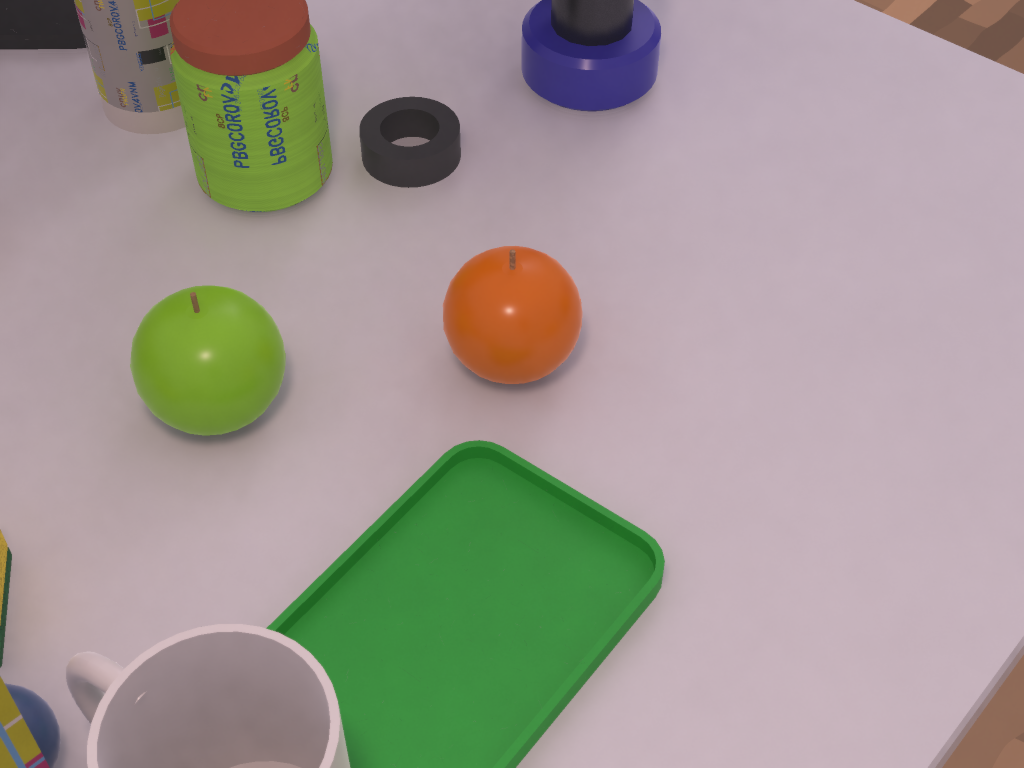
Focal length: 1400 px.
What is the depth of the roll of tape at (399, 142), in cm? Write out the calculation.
Actual size: about 5.3 cm
Edge pixels: (360, 142), (460, 142)
Size in pixels = 460 - 360 = 100 px
Distance = focal length * actual size / size in pixels = 1400 * 5.3 / 100 = 74.2 cm
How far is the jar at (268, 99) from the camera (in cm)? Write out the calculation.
Actual size: about 7.0 cm
Edge pixels: (182, 111), (323, 93)
Size in pixels = sqrt((323 - 182)^2 + (111 - 93)^2) = 142 px
Distance = focal length * actual size / size in pixels = 1400 * 7.0 / 142 = 69.0 cm
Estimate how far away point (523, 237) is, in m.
0.723
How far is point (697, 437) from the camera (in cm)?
63.5
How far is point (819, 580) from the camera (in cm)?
58.4
